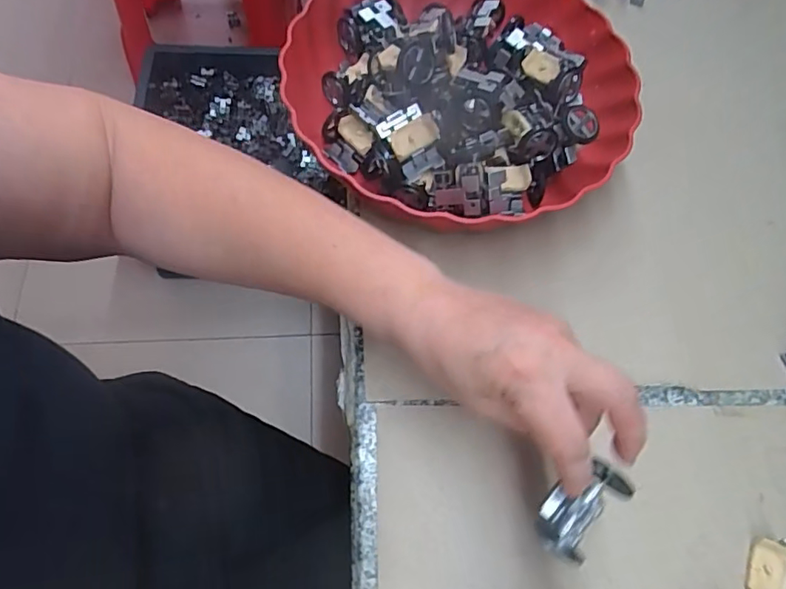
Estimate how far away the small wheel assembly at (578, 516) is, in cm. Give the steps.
Edges: (612, 465), (549, 548)
True size ≈ 5.2 cm
Size in pixels = √((612 - 549)² + (548 - 465)²) = 104 px
Focal length ≈ 550 px
Depth = focal length · true size / size in pixels = 550 · 5.2 / 104 = 27.5 cm
